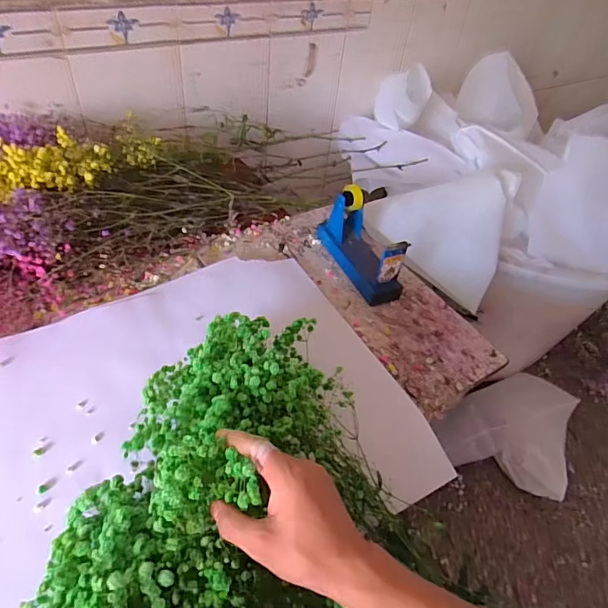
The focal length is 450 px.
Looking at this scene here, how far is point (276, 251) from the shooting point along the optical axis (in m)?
0.85

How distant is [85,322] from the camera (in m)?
0.65

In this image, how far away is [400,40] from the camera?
117.7cm

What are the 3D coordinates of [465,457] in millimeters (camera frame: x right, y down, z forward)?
(424, 404, 1185)

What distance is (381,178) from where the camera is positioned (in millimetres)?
1074

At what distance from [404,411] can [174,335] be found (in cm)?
34.1

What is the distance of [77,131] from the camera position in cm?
80.8

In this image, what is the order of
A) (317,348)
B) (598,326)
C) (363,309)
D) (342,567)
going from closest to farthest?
(342,567) < (317,348) < (363,309) < (598,326)

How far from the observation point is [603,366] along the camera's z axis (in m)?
1.58

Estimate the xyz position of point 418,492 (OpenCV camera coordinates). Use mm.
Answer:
(140, 229, 550)

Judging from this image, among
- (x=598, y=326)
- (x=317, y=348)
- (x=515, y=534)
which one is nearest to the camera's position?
(x=317, y=348)

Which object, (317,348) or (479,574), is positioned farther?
(479,574)

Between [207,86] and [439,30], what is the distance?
0.68 meters

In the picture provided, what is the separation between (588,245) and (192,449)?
39.91 inches

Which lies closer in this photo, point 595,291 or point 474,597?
point 474,597

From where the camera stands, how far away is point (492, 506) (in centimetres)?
119.6

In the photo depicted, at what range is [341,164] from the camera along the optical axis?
1.07m

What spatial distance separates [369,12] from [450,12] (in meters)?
0.27

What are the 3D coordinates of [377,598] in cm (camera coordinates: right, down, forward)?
(5.4, 21.5, 33.0)

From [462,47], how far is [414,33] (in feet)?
0.68

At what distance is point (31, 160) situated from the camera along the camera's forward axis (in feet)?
2.11

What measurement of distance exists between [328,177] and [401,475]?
0.71 metres

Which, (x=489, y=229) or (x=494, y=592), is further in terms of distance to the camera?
(x=494, y=592)
